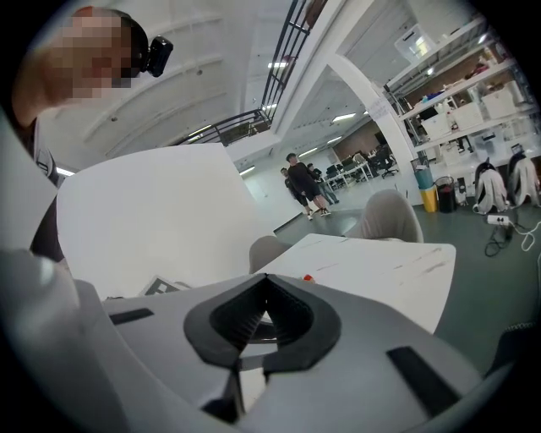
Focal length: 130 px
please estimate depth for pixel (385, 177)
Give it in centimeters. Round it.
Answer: About 362 cm.
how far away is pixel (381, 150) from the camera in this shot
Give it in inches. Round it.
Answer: About 130 in.
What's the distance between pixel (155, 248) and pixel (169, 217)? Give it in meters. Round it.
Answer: About 0.41 m.
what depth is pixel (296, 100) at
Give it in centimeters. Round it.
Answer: About 200 cm.
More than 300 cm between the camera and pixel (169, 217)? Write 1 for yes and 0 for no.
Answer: 0
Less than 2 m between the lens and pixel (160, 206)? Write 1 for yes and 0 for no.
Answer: 1
